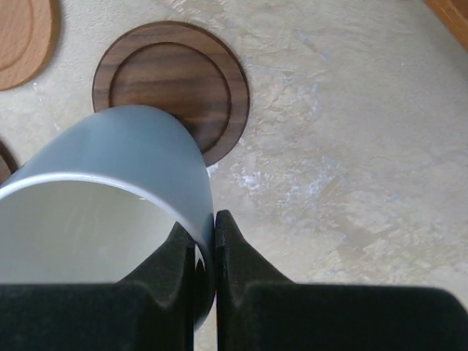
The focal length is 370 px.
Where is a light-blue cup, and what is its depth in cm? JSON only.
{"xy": [100, 197], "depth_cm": 17.8}
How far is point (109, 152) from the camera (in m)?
0.115
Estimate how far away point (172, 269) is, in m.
0.086
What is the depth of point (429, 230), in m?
0.258
